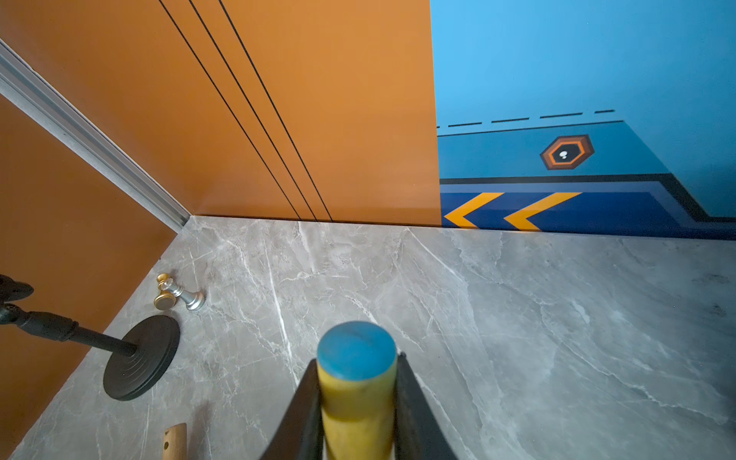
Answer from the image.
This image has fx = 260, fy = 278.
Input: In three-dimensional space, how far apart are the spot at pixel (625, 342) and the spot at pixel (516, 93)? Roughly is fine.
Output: Around 26 centimeters.
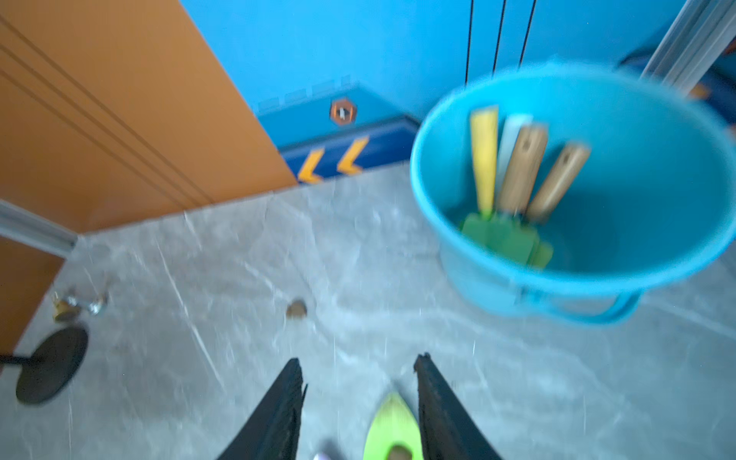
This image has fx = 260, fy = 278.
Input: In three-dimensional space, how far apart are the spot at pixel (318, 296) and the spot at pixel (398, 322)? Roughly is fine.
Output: Around 12 centimeters.
